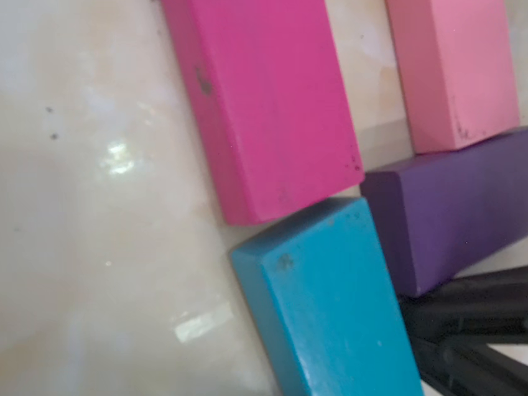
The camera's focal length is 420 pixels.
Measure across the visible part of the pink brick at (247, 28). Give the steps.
True size ≈ 3.0 cm
Edges: (174, 47), (325, 10)
Size in pixels = √((325 - 174)² + (47 - 10)²) = 155 px
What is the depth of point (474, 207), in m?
0.10
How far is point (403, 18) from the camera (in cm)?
10.6
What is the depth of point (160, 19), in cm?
8.1
